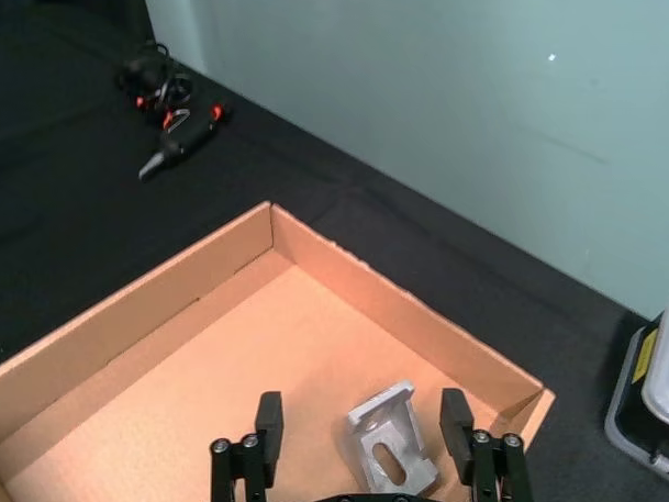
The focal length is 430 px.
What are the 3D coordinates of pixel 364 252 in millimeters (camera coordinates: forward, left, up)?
(321, -22, -1)

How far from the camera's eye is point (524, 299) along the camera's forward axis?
11.84 inches

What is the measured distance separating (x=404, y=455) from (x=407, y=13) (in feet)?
1.847

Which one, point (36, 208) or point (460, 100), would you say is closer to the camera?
point (36, 208)

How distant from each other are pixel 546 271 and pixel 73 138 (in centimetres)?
41.6

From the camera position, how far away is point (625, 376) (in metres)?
0.254

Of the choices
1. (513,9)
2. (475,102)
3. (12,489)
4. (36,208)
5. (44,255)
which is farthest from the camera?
(475,102)

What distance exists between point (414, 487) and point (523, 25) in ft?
1.647

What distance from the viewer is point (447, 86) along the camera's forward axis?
598mm

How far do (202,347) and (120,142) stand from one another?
236 millimetres

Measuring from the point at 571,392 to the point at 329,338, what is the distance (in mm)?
148

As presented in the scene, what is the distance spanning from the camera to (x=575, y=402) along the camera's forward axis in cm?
25.2

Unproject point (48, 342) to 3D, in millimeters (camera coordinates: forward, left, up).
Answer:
(208, 140, -45)

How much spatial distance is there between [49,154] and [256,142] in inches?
7.01

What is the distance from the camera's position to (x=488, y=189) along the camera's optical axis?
25.25 inches

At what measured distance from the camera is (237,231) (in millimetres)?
275

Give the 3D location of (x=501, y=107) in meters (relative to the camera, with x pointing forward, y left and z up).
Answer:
(0.561, -0.216, 0.187)

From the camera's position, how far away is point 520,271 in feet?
1.042

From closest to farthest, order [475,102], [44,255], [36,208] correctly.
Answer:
1. [44,255]
2. [36,208]
3. [475,102]

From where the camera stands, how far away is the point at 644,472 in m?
0.227

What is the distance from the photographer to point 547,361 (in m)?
0.269

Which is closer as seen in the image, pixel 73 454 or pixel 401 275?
pixel 73 454

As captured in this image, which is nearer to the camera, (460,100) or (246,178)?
(246,178)
